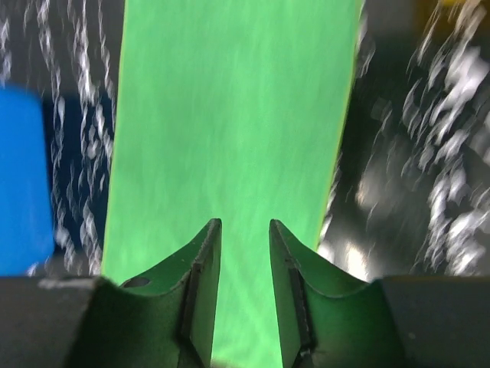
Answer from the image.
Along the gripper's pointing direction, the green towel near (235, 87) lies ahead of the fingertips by 22.4 cm.
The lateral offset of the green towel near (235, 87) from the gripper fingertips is 1.2 cm to the left.
